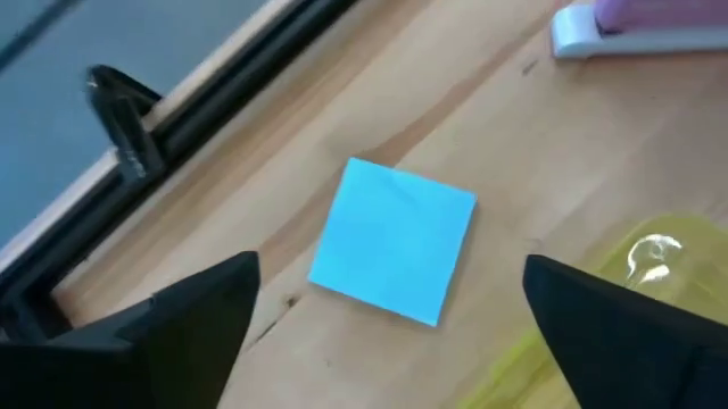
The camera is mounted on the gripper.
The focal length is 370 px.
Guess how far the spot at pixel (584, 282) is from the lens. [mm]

The camera is 85 mm from the spot at pixel (584, 282).

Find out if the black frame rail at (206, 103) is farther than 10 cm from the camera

Yes.

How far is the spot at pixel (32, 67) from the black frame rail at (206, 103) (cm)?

Somewhere around 119.9 cm.

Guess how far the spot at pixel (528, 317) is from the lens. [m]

0.205 m from the camera.

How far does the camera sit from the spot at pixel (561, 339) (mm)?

Somewhere near 90 mm.

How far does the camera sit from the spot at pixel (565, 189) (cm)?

Close to 21.0 cm.

